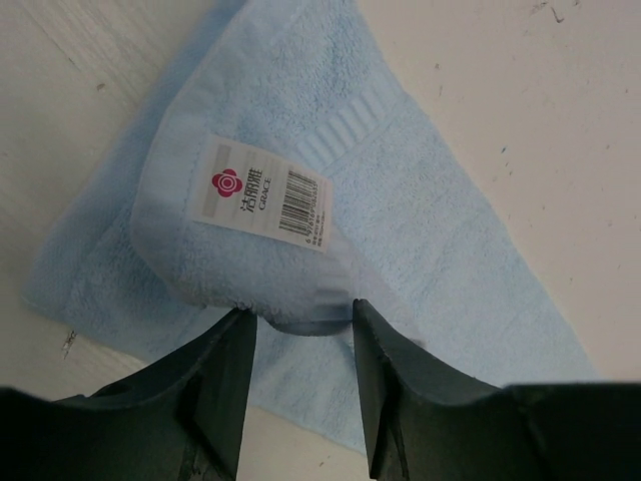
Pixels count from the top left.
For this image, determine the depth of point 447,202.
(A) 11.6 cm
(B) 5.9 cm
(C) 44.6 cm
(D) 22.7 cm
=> D
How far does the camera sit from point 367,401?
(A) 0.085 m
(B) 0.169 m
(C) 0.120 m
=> C
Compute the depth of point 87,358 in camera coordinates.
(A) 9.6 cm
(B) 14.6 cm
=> B
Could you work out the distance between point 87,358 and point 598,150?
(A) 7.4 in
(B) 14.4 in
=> B
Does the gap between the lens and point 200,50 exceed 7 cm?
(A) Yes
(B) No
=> A
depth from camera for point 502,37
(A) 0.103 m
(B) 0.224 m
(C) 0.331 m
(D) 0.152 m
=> B
